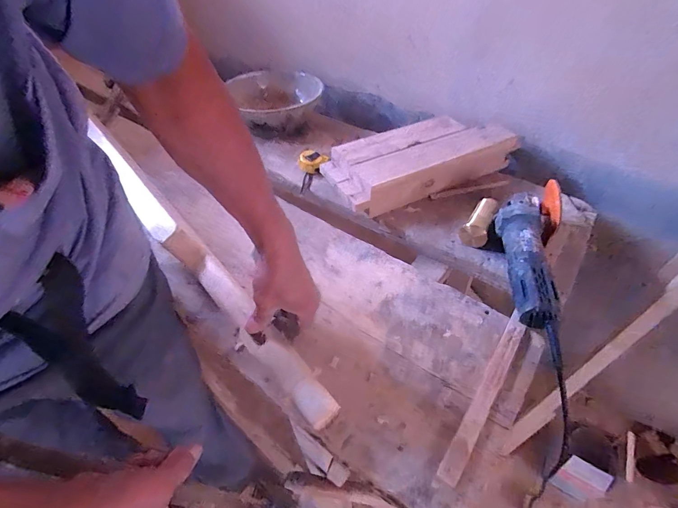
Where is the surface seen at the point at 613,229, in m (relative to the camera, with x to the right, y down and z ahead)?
(0.640, -0.056, 0.816)

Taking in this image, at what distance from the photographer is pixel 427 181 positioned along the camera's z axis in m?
0.705

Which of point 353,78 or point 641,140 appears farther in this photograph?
point 353,78

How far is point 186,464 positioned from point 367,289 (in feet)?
1.097

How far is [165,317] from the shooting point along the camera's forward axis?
525 millimetres

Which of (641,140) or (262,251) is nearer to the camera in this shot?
(262,251)

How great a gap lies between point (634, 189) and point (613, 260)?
0.581ft

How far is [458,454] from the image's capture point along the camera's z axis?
398mm

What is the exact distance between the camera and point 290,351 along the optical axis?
1.500 ft

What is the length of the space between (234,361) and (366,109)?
2.880 feet

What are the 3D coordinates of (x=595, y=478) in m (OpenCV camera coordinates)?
(0.628, 0.550, 0.857)

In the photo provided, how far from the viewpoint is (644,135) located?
0.707m

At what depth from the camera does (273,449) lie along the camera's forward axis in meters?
0.714

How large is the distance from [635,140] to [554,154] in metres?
0.148

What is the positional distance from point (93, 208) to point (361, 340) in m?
0.375

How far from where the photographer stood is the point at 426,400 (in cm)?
44.5

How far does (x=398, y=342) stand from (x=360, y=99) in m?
0.845

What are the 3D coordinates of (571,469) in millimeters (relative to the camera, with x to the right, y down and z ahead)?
(590, 547, 888)

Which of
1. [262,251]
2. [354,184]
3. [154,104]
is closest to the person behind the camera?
[154,104]

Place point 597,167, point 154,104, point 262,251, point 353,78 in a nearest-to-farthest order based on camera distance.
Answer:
1. point 154,104
2. point 262,251
3. point 597,167
4. point 353,78

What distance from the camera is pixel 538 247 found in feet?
1.801

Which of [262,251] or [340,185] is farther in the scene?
[340,185]

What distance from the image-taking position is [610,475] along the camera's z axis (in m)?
0.840
